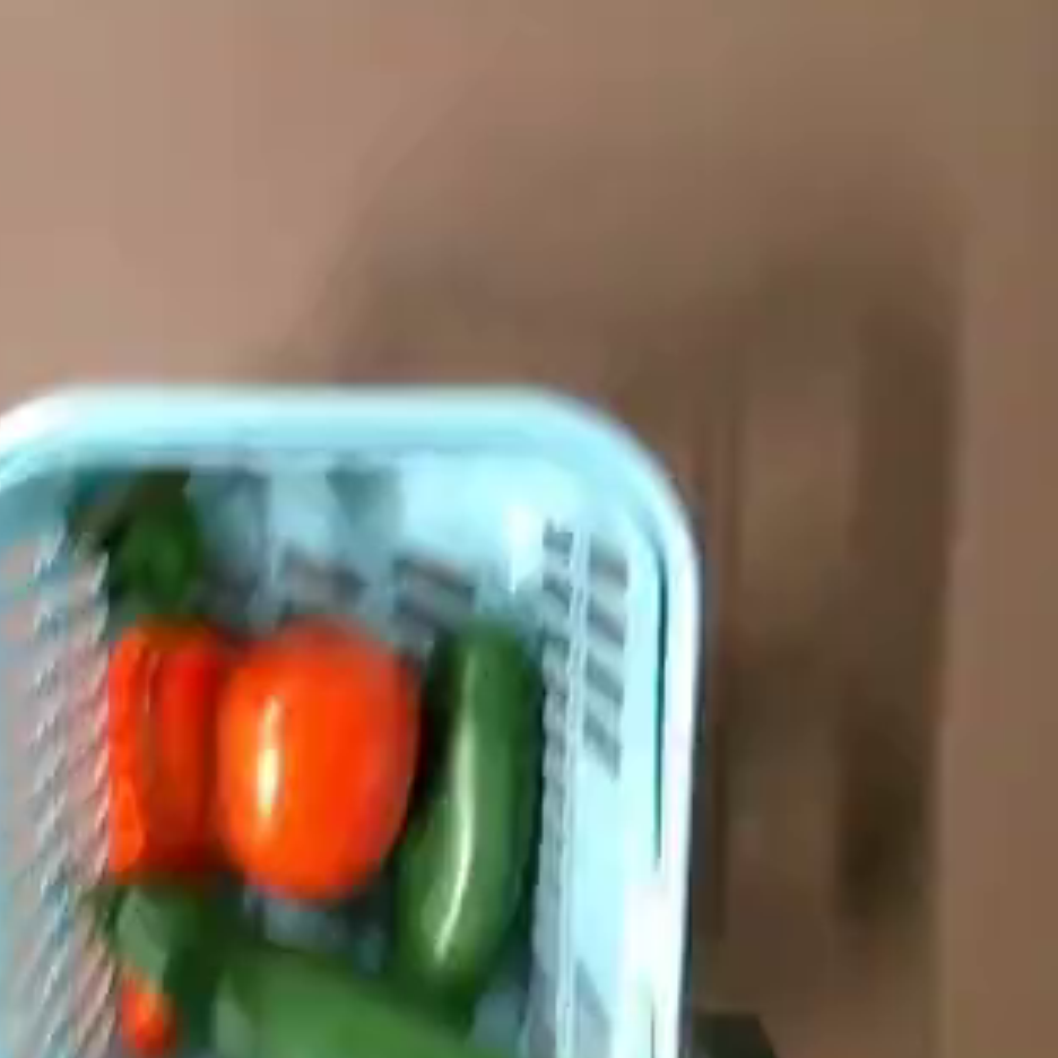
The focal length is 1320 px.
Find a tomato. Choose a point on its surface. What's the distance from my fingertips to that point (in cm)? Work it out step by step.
Where the fingertips would meet: at (312, 1025), depth ≈ 15.6 cm
Tomato: at (317, 730), depth ≈ 41.7 cm
Ahead = object depth − fingertip depth = 41.7 − 15.6 = 26.1 cm
Right of the fingertips ≈ -1.3 cm
Down from the fingertips ≈ -0.2 cm
Distance = √(ahead² + right² + down²) = √(26.1² + (-1.3)² + (-0.2)²) = 26.1 cm
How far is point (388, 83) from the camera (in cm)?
45.6
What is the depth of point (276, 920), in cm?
49.2
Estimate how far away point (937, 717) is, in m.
0.49
